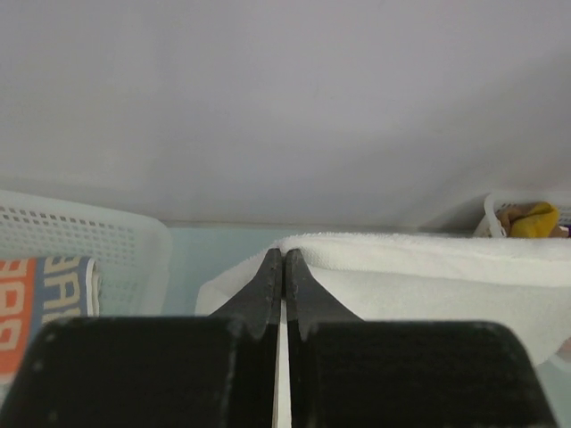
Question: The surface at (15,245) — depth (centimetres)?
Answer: 43.5 cm

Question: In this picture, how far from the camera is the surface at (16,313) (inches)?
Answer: 15.5 in

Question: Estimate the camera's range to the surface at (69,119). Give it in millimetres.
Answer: 330 mm

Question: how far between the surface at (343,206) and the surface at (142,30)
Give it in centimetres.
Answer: 35.0 cm

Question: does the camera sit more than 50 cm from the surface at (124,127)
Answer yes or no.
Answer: No

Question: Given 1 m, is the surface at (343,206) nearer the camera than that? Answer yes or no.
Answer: Yes

